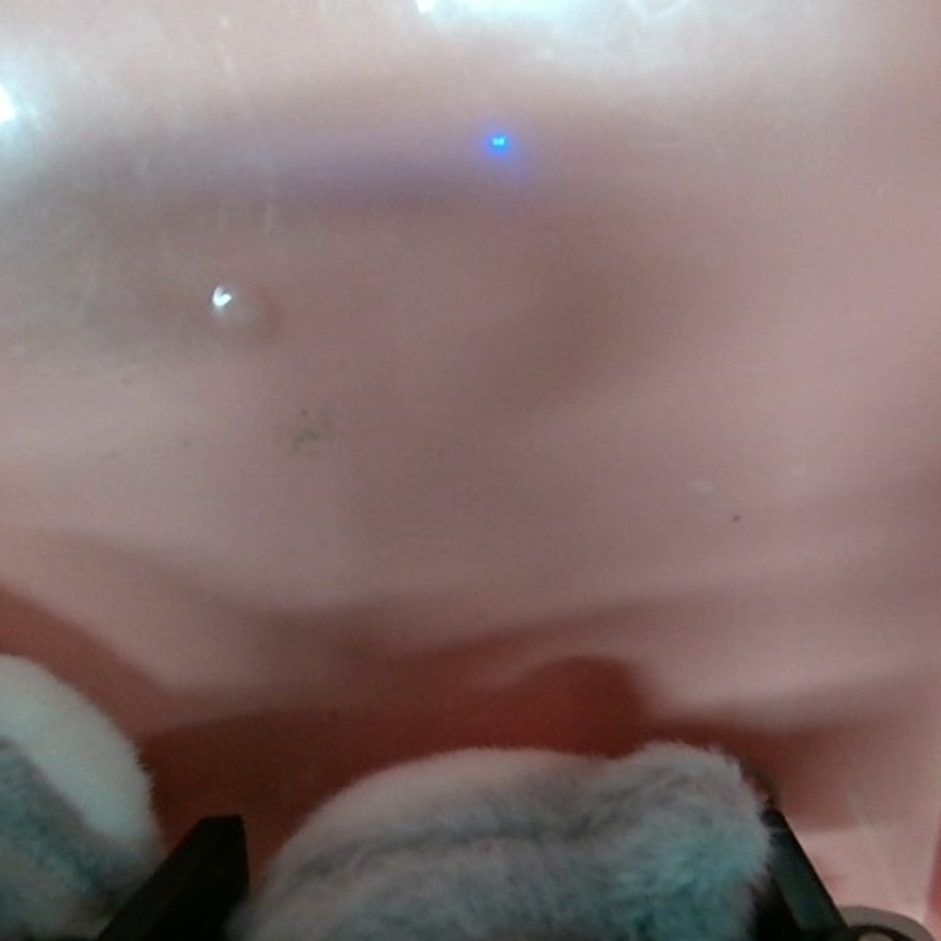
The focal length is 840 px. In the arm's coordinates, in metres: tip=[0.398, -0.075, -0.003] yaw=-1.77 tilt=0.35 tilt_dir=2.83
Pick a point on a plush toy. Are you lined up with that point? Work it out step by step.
Plush toy: pixel (479, 892)
Going straight down, the gripper lands at: (493, 819)
Error right in the image ≈ 0.002 m
Error up in the image ≈ 0.022 m, ignoring height (the point only appears below the landing spot because of the viewpoint)
Image right, in the arm's axes = (cos(yaw), sin(yaw)) = (cos(-1.77), sin(-1.77)) = (-0.198, -0.980)
Image up, in the arm's axes = (-sin(yaw), cos(yaw)) = (0.980, -0.198)
Move = error right × image right + error up × image up = 0.002 × (-0.198, -0.980) + 0.022 × (0.980, -0.198) = (0.021, -0.006) m
New position = tip + move = (0.398, -0.075) + (0.021, -0.006) = (0.419, -0.081) m
Length of the move = √(0.021² + (-0.006)²) = 0.022 m
Lined up (within 0.02 m)? 0.022 ≥ 0.02, so no
